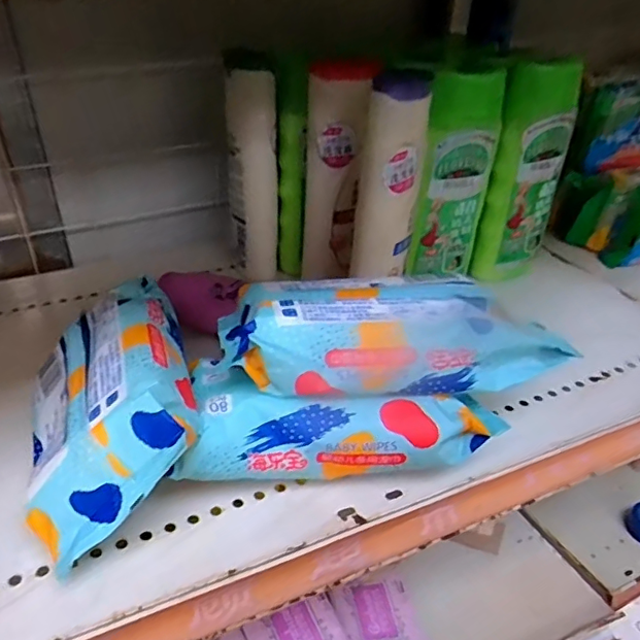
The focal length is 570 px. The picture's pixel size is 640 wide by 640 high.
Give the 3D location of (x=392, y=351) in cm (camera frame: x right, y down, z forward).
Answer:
(3.5, 1.7, 28.9)

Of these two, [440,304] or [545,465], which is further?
[545,465]

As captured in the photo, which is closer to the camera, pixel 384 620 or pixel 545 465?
pixel 545 465

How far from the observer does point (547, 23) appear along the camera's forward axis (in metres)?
0.726

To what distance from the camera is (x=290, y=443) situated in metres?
0.278

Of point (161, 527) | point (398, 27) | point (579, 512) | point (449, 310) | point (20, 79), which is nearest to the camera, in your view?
point (161, 527)

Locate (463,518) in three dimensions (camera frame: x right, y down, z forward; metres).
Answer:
(0.081, 0.114, 0.320)

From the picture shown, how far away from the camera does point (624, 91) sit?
51.9 centimetres

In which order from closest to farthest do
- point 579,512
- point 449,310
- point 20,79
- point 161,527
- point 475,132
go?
point 161,527
point 449,310
point 475,132
point 20,79
point 579,512

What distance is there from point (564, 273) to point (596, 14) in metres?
0.296

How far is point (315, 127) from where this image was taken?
0.434 m

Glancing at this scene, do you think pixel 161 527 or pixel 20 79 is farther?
pixel 20 79

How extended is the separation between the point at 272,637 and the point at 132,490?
234mm

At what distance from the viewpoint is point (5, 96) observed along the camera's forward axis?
46.8 cm

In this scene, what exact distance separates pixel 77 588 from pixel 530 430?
0.279 meters

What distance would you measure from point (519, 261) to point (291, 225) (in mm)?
197

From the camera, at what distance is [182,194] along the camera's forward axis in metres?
0.539

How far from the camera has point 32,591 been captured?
241mm

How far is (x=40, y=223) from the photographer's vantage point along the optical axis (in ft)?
1.727

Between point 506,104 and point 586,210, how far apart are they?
178 mm

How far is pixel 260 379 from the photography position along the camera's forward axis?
11.07 inches

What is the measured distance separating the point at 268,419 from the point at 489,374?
12.0 centimetres

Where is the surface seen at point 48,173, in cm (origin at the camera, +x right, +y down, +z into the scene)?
(-23.7, -12.5, 50.8)
